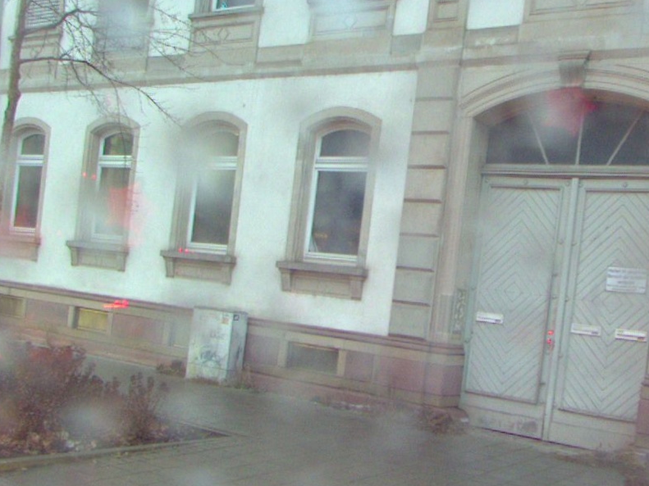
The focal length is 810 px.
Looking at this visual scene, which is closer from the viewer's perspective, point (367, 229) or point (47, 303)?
point (367, 229)

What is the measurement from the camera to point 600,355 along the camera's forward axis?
9.28 meters

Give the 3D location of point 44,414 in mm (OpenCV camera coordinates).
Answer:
(-2510, 1502, 7465)

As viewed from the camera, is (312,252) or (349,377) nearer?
(349,377)

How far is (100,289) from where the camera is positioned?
14.1 metres

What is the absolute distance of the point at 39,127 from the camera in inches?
617

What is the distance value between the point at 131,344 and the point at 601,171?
25.9 ft

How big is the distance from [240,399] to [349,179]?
3280mm

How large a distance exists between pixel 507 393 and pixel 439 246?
198 centimetres

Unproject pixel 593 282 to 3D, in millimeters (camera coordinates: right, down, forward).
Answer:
(3223, 450, 9449)

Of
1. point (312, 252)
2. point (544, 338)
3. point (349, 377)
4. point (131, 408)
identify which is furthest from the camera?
point (312, 252)

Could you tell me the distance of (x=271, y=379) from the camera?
38.0 ft

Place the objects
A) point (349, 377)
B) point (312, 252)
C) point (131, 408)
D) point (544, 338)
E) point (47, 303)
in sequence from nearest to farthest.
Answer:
point (131, 408) → point (544, 338) → point (349, 377) → point (312, 252) → point (47, 303)

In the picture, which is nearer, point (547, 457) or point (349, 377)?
point (547, 457)

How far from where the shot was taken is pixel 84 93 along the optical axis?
15.0 m

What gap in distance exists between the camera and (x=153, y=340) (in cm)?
1315

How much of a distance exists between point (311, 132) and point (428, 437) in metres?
4.70

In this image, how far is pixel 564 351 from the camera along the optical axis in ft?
31.4

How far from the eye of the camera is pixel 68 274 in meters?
14.7

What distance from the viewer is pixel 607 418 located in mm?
9079

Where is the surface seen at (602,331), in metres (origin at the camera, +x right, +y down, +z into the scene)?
(3.30, 1.01, 9.31)

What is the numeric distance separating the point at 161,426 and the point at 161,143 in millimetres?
6452

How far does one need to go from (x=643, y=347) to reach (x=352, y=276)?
3871 mm
